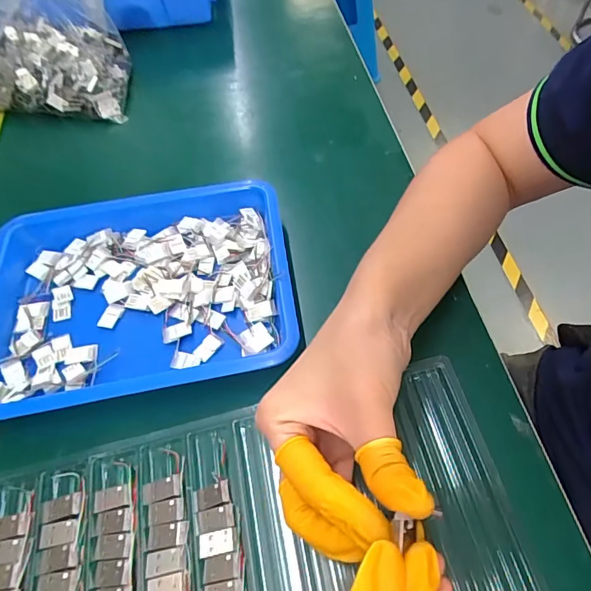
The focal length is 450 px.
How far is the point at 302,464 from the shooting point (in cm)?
20.1

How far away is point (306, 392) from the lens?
8.48 inches

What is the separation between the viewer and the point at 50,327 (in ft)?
1.17

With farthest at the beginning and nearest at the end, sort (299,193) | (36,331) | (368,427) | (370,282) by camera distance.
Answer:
(299,193) > (36,331) > (370,282) > (368,427)

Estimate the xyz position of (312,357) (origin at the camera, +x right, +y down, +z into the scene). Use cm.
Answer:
(1.0, 3.1, 22.5)

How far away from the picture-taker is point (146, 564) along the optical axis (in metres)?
0.26

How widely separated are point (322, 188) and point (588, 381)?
0.31 m

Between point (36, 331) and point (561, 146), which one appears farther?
point (36, 331)

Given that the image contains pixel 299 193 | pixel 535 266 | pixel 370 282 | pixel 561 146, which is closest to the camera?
pixel 370 282

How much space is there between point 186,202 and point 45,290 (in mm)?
124

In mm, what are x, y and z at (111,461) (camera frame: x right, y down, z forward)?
(-109, 101, 295)

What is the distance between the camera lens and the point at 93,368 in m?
0.33

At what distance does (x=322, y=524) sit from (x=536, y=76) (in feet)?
8.99

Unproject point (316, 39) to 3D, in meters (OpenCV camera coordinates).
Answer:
(0.030, -0.313, 0.554)

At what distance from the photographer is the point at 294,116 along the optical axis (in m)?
0.47

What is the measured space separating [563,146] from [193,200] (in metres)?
0.28

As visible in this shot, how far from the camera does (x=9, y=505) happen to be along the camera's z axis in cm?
28.7

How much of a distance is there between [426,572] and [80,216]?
0.36 m

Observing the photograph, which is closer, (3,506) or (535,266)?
(3,506)

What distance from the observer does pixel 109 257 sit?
379 millimetres

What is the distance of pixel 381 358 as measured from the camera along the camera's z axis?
0.700ft

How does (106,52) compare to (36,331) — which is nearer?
(36,331)

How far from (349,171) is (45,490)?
33.0cm
